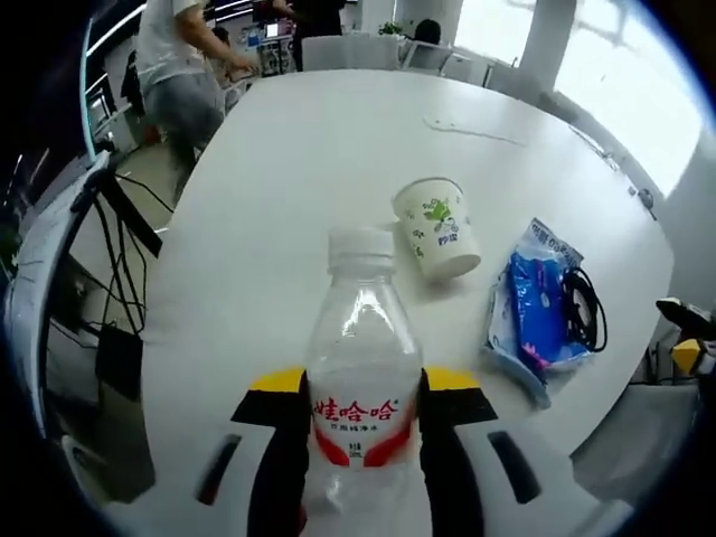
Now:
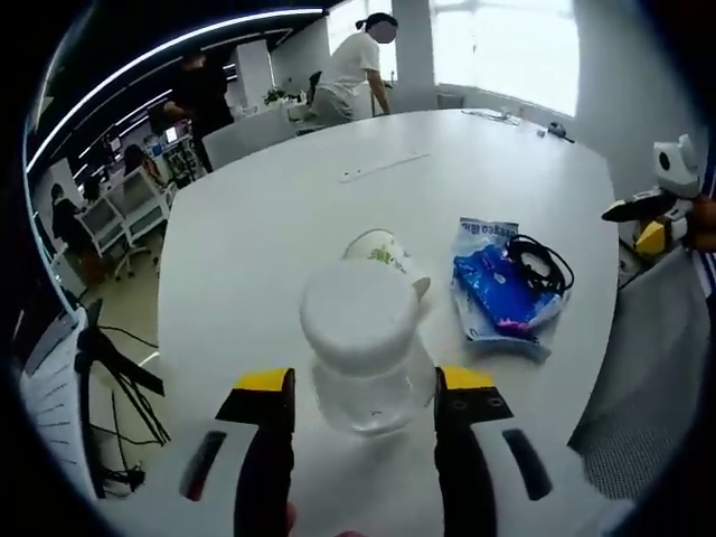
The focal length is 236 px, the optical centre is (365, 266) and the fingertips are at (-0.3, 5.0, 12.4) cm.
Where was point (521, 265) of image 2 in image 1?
[570, 301]
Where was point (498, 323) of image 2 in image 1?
[523, 346]
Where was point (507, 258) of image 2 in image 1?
[561, 284]
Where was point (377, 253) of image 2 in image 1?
[437, 204]
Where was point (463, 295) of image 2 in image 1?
[504, 297]
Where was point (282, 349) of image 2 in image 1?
[297, 268]
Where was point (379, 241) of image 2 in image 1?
[445, 193]
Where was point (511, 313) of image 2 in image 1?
[539, 344]
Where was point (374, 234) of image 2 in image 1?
[442, 183]
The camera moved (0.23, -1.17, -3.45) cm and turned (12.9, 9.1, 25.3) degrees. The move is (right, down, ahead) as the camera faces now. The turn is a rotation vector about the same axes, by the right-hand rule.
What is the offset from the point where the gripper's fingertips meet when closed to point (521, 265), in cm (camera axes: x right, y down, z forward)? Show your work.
Same point in image 1: (570, 301)
Lens distortion: too large to triangulate
Depth by eye ≈ 24.7 cm
Right of the camera ≈ 19.5 cm
Down from the camera ≈ 0.0 cm
Offset = (right, down, depth) - fingertips = (19.5, 0.0, 24.7) - (-0.3, 5.0, 12.4) = (19.8, -5.0, 12.3) cm
Between the fingers? no
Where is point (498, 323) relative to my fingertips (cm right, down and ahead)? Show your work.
Same point in image 1: (523, 346)
Lens distortion: too large to triangulate
Depth by eye ≈ 21.1 cm
Right of the camera ≈ 13.8 cm
Down from the camera ≈ 6.0 cm
Offset = (right, down, depth) - fingertips = (13.8, 6.0, 21.1) - (-0.3, 5.0, 12.4) = (14.1, 1.0, 8.7) cm
Between the fingers? no
